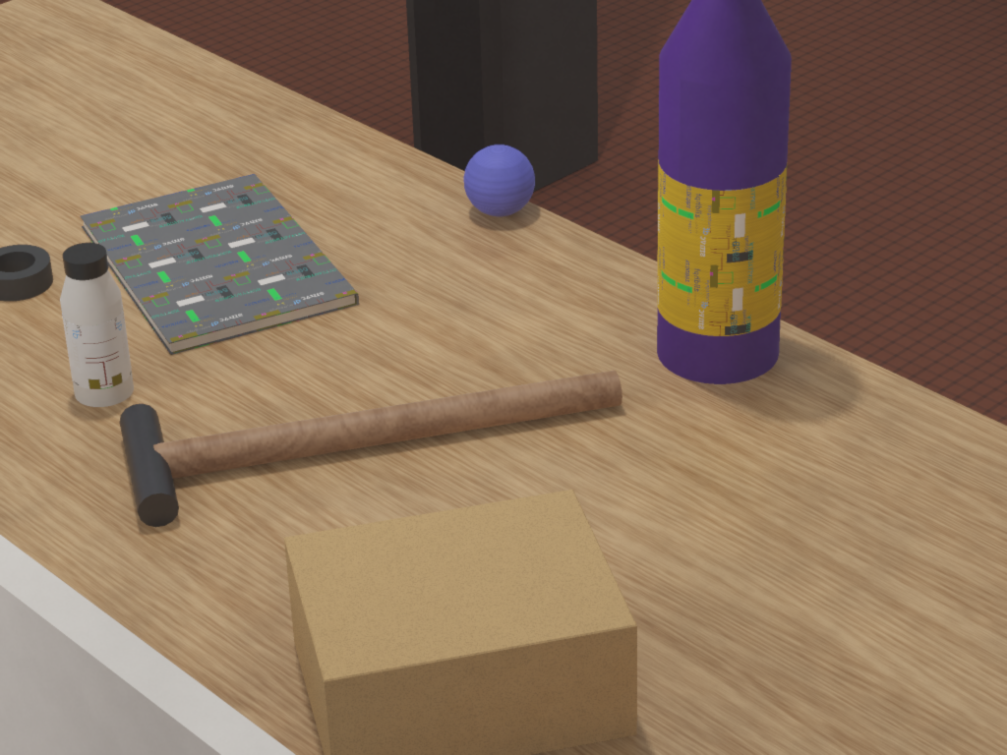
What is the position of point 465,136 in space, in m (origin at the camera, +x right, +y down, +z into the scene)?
(-0.051, -0.327, 3.161)

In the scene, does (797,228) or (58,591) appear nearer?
(58,591)

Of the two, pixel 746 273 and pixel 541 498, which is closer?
pixel 541 498

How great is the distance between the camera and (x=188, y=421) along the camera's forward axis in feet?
5.34

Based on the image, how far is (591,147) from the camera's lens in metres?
3.58

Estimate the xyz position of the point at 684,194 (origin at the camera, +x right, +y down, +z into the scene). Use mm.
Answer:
(123, -124, 1578)

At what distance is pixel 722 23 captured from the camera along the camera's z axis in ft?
4.99

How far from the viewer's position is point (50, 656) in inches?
38.47

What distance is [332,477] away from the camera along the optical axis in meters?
1.57

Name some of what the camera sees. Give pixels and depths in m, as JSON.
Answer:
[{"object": "ball", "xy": [499, 180], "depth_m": 1.827}, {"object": "book", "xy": [217, 262], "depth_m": 1.793}]

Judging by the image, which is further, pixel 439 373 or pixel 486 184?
pixel 486 184

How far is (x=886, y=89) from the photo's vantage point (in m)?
3.79

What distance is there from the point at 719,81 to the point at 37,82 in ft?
2.65

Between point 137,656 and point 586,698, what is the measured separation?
16.74 inches

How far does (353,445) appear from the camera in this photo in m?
1.58

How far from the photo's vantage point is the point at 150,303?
174.5 centimetres

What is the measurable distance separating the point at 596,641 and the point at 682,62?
0.43 meters

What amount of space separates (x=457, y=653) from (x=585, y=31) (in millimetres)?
2288
